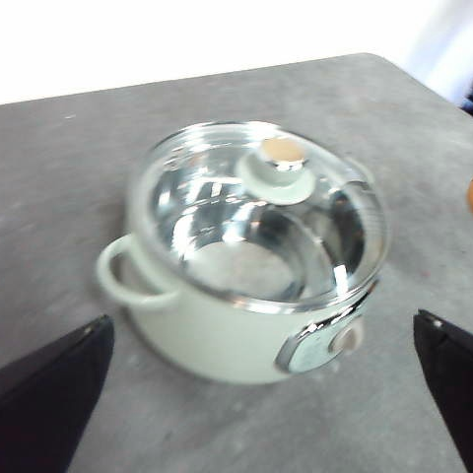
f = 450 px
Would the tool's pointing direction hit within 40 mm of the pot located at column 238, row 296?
no

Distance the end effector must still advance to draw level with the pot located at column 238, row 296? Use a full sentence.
The forward offset of the pot located at column 238, row 296 from the gripper's fingertips along the tool axis is 18.3 cm.

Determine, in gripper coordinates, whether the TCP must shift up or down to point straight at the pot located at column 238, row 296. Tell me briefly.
You'd move down.

